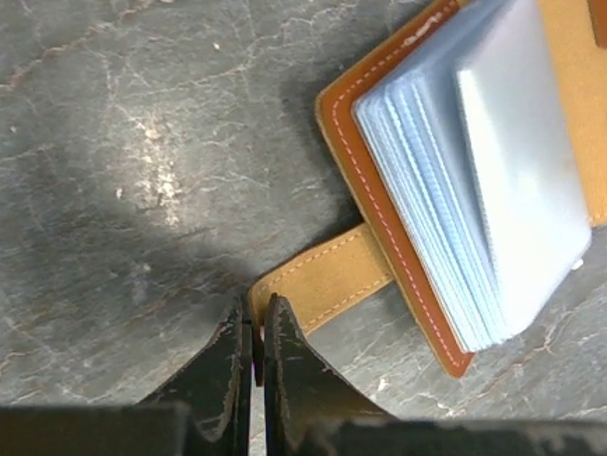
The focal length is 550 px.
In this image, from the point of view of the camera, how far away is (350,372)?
0.18 metres

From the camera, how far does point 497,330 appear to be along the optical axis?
16.5cm

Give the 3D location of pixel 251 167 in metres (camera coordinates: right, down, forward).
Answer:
(-0.014, -0.016, 0.142)

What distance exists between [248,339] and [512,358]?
5.77 inches

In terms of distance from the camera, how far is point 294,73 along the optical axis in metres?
0.14

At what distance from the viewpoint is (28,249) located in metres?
0.12

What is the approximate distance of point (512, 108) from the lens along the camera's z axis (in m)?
0.15

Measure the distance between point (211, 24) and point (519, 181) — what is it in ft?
0.29

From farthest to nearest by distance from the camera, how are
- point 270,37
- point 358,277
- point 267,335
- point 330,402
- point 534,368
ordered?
point 534,368 → point 358,277 → point 270,37 → point 267,335 → point 330,402

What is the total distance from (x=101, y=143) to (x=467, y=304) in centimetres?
11.0

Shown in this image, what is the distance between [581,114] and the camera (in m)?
0.19

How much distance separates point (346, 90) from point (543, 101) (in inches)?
2.48

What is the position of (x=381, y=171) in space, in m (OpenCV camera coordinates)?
(0.020, -0.015, 0.148)

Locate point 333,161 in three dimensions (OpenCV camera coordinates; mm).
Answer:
(8, -18, 155)

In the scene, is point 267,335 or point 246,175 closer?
point 267,335

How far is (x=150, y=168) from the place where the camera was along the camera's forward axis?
0.13 metres

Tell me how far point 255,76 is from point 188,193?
3.4 cm

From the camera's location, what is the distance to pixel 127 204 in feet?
0.42

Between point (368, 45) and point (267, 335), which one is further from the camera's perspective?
point (368, 45)

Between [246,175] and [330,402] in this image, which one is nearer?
[330,402]

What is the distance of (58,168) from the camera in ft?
0.39

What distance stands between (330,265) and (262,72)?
5.7 cm

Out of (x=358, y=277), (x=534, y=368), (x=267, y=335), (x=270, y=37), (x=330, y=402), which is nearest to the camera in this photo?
(x=330, y=402)
